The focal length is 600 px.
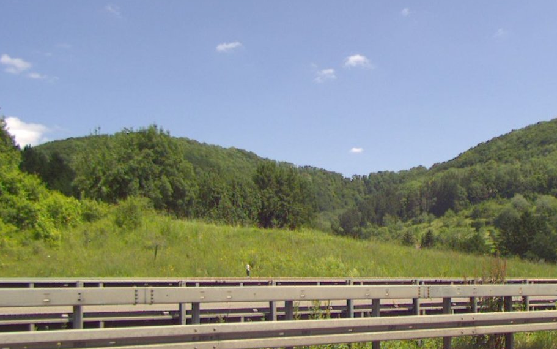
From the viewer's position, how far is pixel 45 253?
27.6 meters

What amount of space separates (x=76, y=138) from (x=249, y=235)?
2793cm

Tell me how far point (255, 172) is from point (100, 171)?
68.1ft

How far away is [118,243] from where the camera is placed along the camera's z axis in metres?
30.8

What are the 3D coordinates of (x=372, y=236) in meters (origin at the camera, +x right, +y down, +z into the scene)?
(6.28, 3.97, 39.54)

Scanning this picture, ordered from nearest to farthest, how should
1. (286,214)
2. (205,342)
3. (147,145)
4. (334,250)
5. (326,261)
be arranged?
1. (205,342)
2. (326,261)
3. (334,250)
4. (147,145)
5. (286,214)

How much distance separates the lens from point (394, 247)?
123 feet

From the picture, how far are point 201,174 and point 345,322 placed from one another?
188ft

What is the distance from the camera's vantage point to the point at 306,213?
3036 inches

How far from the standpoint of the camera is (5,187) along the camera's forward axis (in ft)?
103

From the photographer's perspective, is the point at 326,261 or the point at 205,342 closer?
the point at 205,342

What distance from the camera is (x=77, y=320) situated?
24.5ft

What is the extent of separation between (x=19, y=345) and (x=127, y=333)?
3.37 feet

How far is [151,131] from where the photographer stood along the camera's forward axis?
6023 cm

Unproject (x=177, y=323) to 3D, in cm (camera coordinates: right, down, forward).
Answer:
(-111, 156, 651)

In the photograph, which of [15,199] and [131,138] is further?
[131,138]

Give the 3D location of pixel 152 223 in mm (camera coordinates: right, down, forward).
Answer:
(-6999, 2669, 34039)

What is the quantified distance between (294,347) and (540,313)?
424 cm

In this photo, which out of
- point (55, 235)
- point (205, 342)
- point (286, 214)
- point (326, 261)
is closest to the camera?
point (205, 342)

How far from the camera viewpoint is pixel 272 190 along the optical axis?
70.2 meters

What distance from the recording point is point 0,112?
48743mm

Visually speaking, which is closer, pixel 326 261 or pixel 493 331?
pixel 493 331

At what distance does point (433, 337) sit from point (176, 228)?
25.2m
